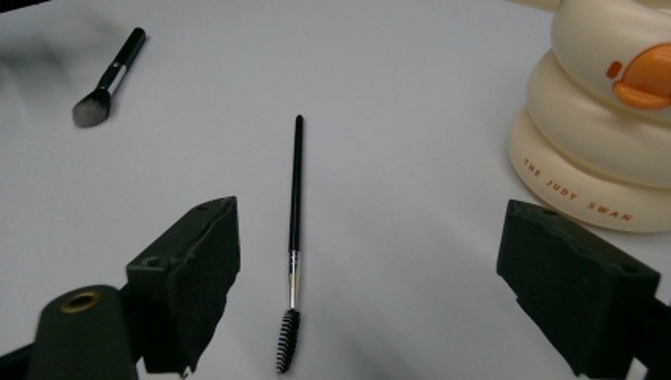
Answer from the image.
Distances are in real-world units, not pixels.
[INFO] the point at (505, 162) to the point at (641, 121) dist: 7.9cm
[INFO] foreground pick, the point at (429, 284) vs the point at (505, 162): the point at (429, 284)
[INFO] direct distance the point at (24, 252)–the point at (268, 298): 14.8cm
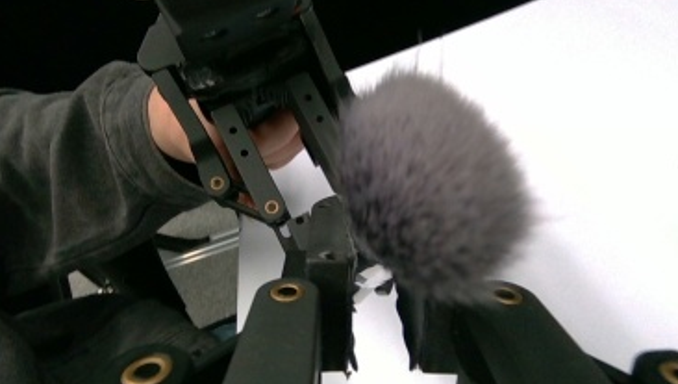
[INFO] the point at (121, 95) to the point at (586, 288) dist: 29.8cm
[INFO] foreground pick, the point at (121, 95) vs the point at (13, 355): the point at (121, 95)
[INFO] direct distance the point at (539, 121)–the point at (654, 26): 15.6cm
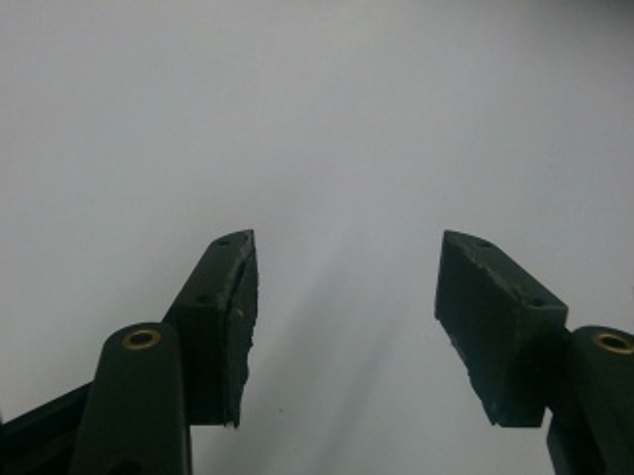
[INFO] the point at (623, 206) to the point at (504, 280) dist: 20.7cm
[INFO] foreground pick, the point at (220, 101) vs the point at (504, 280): the point at (504, 280)
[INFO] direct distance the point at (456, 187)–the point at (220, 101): 14.5cm
